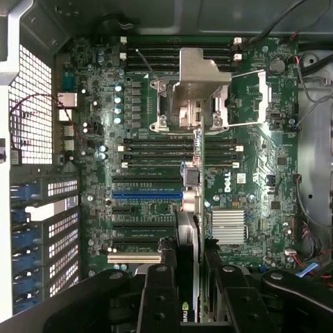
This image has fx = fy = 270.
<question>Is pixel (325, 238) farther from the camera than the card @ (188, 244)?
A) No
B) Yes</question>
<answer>B) Yes</answer>
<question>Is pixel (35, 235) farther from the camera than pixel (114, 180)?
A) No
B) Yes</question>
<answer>A) No</answer>
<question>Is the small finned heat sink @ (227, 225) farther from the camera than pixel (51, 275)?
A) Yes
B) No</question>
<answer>A) Yes</answer>
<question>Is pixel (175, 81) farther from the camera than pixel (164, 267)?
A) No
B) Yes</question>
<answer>B) Yes</answer>
